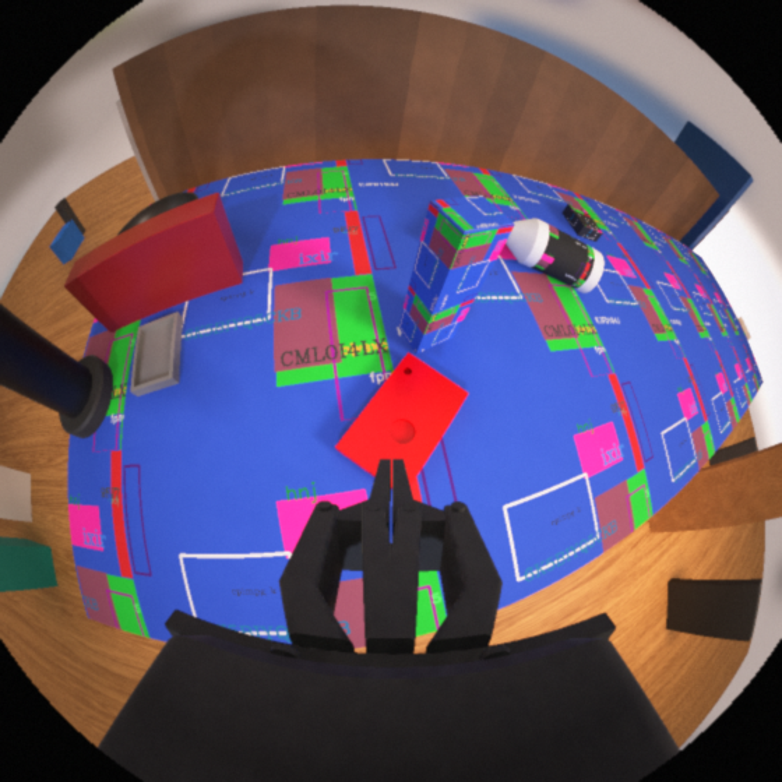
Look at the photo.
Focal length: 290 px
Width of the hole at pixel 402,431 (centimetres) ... 2 cm
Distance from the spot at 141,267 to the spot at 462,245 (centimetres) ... 27 cm
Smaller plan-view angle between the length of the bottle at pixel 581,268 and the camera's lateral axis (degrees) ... 15°
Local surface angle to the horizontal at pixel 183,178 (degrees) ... 90°
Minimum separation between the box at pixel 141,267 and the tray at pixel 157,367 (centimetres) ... 2 cm
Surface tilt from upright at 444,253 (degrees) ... 0°
